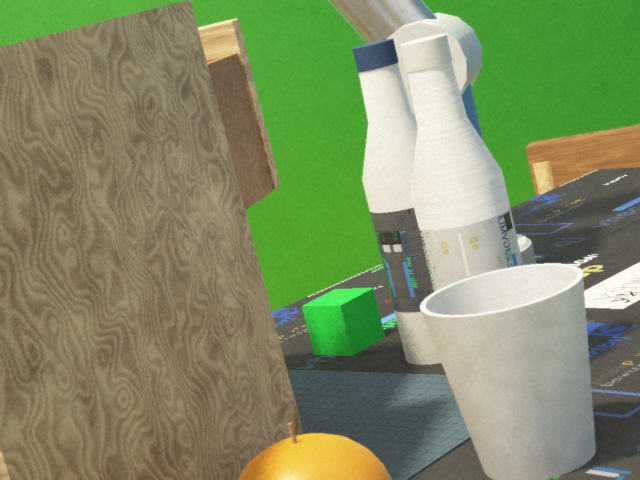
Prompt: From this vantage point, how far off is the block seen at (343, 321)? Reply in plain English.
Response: Measured from the camera, the block seen at (343, 321) is 107.8 cm away.

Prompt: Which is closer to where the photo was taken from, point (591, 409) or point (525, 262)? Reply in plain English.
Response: Of the two, point (591, 409) and point (525, 262), the one nearest the camera is point (591, 409).

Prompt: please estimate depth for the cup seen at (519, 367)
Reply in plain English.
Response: From where the picture was taken, the cup seen at (519, 367) is about 73.3 cm away.

